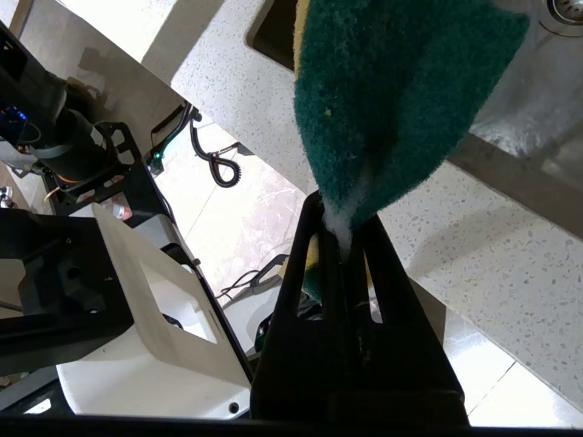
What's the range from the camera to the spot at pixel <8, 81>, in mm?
445 mm
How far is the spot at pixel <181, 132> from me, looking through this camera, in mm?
1937 mm
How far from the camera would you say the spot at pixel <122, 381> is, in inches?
11 in
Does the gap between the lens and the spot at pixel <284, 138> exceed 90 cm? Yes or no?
no
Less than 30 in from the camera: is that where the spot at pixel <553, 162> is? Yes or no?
yes
